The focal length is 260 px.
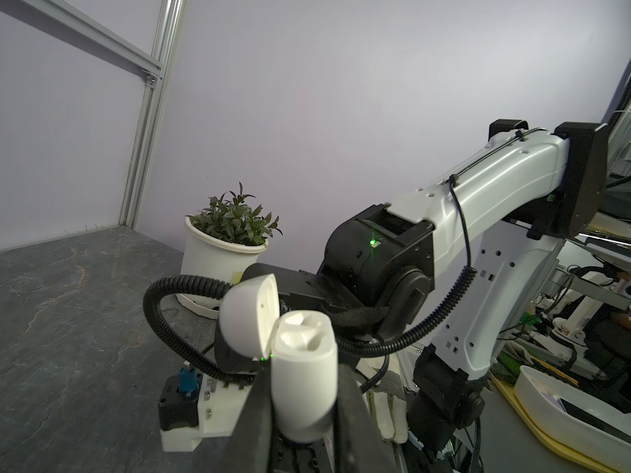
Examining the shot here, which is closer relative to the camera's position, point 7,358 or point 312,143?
point 7,358

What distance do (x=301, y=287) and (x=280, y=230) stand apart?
1.662 ft

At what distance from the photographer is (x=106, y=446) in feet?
0.822

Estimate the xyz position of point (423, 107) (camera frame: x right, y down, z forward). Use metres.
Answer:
(0.251, -0.284, 0.639)

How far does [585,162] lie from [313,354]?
34.2cm

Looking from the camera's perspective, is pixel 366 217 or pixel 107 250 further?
pixel 107 250

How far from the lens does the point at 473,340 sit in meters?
0.361

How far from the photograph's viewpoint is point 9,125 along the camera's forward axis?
396 millimetres

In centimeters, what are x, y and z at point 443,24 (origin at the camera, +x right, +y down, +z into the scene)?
(28.2, -44.1, 60.5)

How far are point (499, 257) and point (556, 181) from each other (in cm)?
9.7

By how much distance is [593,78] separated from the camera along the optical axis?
60.8 cm

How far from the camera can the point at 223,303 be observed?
0.089 meters

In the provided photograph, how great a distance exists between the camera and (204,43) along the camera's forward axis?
638 mm

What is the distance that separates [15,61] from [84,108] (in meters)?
0.130

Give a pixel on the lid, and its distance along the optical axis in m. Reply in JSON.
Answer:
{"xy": [250, 319], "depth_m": 0.084}

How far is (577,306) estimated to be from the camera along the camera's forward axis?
1.094 m

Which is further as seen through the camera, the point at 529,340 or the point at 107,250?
the point at 529,340

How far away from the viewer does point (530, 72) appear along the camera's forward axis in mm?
613
